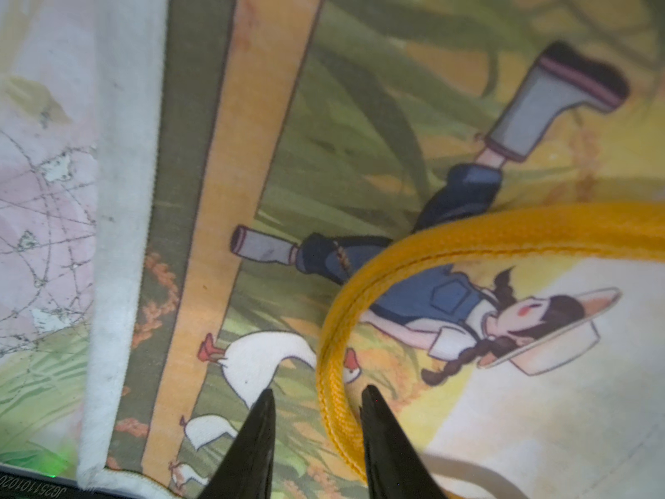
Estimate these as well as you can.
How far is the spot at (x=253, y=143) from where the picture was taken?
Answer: Along the camera's viewing axis, the spot at (x=253, y=143) is 8.1 cm out.
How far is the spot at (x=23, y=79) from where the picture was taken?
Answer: Along the camera's viewing axis, the spot at (x=23, y=79) is 8.5 cm out.
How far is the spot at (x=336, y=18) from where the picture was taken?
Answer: Along the camera's viewing axis, the spot at (x=336, y=18) is 6.7 cm out.
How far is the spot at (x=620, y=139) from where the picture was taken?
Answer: Along the camera's viewing axis, the spot at (x=620, y=139) is 7.7 cm out.
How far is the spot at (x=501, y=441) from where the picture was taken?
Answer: Along the camera's viewing axis, the spot at (x=501, y=441) is 13.8 cm out.
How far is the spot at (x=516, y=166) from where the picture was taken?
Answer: Along the camera's viewing axis, the spot at (x=516, y=166) is 8.1 cm out.
